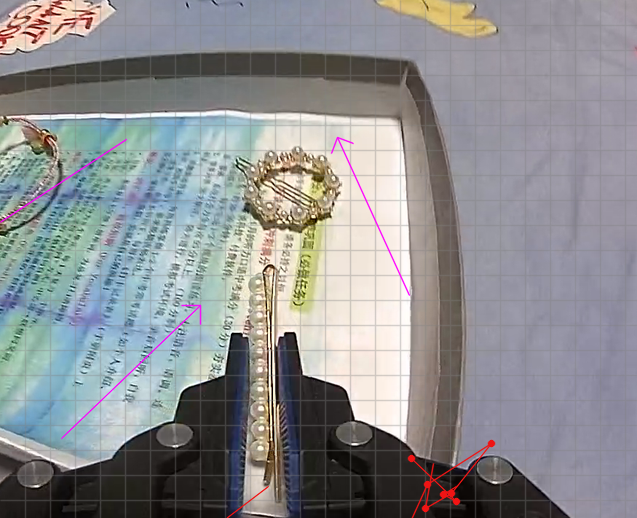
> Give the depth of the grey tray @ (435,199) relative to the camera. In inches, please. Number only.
6.0
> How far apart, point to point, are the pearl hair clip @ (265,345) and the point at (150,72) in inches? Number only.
6.3
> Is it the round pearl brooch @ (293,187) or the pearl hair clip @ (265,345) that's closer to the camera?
pearl hair clip
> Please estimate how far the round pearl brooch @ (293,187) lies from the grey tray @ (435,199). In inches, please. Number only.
2.6
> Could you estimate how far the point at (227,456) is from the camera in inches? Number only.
3.0
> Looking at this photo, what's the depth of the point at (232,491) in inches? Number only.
2.8
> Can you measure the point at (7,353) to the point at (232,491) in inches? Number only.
4.9
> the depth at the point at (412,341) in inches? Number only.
5.7
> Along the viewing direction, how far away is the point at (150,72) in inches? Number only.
8.3
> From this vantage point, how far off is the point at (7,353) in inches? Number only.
5.5
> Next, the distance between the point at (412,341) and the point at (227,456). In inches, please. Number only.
3.3
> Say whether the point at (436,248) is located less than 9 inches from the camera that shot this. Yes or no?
yes
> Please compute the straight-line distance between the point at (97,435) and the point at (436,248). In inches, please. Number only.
5.0
